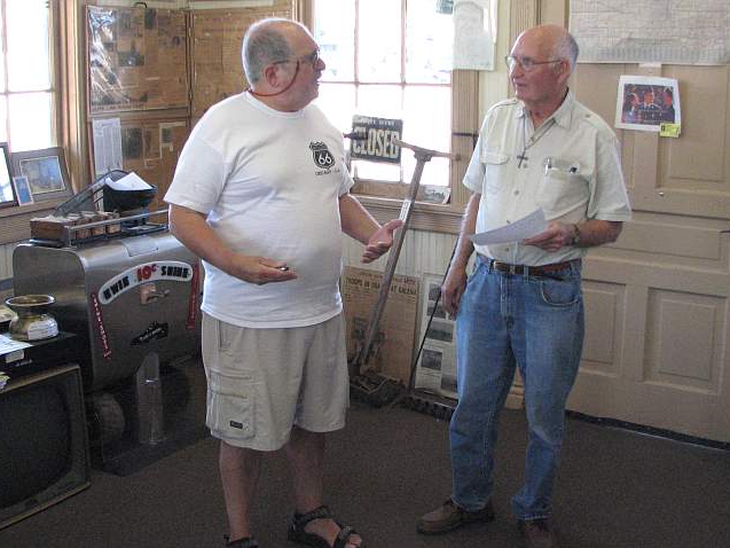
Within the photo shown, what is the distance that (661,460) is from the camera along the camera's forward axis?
3.43m

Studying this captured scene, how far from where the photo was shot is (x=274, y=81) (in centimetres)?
239

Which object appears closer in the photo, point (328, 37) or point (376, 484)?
point (376, 484)

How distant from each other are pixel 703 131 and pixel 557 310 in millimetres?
1210

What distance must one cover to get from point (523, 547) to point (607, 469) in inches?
26.7

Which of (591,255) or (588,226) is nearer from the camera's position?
(588,226)

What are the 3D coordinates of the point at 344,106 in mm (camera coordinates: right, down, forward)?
(-91, -740, 4215)

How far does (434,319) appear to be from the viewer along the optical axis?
4.04 metres

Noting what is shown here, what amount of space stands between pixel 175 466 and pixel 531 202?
1643mm

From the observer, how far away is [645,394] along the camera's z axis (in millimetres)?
3640

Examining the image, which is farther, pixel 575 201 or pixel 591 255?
pixel 591 255

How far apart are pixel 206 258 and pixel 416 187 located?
1.67m

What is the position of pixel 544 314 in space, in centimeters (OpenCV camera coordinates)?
(48, 11, 256)

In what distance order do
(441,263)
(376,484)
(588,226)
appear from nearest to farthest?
(588,226) → (376,484) → (441,263)

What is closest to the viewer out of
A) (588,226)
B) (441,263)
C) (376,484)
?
(588,226)

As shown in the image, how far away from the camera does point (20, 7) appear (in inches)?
152

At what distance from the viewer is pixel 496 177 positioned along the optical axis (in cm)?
262

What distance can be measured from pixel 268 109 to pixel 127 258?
1.25m

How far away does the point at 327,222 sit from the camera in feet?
8.19

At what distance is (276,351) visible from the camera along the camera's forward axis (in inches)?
97.3

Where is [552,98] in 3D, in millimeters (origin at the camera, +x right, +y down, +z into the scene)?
(496, -464, 2523)

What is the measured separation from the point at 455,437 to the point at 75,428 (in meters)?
1.27

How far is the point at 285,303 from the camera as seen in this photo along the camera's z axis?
8.06 ft
